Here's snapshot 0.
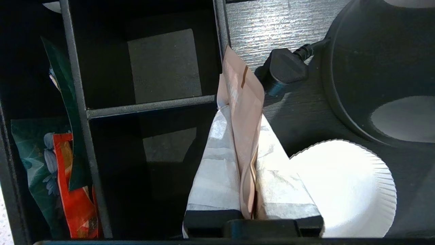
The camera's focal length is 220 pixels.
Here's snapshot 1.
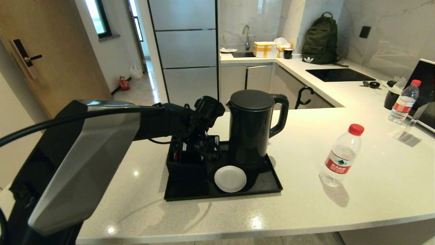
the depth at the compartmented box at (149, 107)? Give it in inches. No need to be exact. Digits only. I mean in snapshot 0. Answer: 5
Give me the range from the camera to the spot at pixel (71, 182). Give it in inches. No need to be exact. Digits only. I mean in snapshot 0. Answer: 5
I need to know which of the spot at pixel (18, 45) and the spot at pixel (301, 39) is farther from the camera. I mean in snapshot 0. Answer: spot at pixel (301, 39)
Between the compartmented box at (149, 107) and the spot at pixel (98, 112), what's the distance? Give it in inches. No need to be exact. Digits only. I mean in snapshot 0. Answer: 1
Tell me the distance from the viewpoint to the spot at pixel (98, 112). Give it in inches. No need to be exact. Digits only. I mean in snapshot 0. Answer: 5
